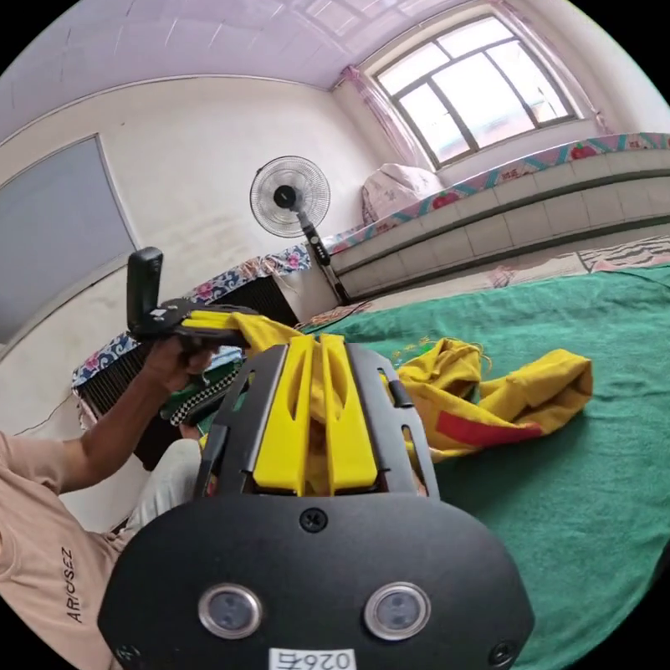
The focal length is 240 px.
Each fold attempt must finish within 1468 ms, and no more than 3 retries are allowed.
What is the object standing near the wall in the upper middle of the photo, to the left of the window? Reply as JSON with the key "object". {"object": "standing fan"}
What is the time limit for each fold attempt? Each fold attempt must finish within 1468 ms.
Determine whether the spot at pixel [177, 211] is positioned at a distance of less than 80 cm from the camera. No
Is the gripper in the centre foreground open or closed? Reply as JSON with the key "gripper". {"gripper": "closed"}
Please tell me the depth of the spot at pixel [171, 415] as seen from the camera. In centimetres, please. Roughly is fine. Approximately 111 cm
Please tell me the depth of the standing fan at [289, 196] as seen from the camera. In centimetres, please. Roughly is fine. Approximately 171 cm
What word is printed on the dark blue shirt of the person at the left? The shirt is not dark blue but a light pinkish beige, and the word on it looks like "ARIOSEZ".
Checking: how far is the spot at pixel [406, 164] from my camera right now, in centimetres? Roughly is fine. Approximately 361 cm
